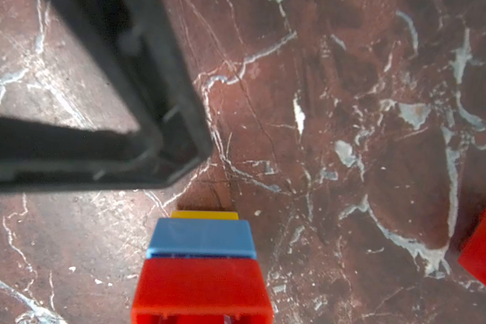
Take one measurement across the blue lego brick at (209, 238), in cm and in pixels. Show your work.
Real size ≈ 3.0 cm
Edge pixels: (152, 238), (252, 238)
Size in the image = 252 − 152 = 100 px
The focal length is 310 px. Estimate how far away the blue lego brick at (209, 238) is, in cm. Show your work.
Depth = focal length × real size ÷ size in the image = 310 × 3.0 ÷ 100 = 9.3 cm
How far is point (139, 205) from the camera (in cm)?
15.3
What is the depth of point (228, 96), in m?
0.135
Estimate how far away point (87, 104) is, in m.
0.138
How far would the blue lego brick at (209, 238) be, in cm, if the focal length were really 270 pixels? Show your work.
Depth = focal length × real size ÷ size in the image = 270 × 3.0 ÷ 100 = 8.1 cm
